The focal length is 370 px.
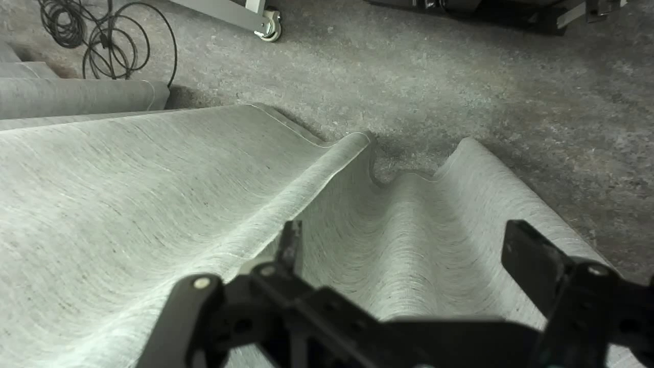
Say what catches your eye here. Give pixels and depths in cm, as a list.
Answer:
- caster wheel [274,23]: 145.9 cm

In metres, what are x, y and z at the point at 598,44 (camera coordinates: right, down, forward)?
(0.881, -0.460, 1.223)

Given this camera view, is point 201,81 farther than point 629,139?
Yes

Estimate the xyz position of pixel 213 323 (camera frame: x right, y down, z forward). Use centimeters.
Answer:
(-3.1, 3.8, 10.2)

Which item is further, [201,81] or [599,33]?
[201,81]

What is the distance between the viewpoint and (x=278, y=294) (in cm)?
10.4

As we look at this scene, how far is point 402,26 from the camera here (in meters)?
1.371

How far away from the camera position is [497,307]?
1.516 feet

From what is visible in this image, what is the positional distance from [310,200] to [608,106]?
1.204 metres

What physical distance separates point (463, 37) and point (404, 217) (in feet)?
3.034

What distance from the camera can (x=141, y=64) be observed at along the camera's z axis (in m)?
1.691

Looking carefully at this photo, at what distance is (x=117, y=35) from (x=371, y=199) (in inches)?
56.26

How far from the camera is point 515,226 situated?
15.0 centimetres

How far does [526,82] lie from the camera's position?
1.297 metres

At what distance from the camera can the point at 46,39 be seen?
179.2 centimetres

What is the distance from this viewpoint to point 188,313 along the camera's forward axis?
0.096 metres

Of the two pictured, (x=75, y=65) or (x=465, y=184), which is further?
(x=75, y=65)

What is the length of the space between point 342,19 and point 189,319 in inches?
58.58
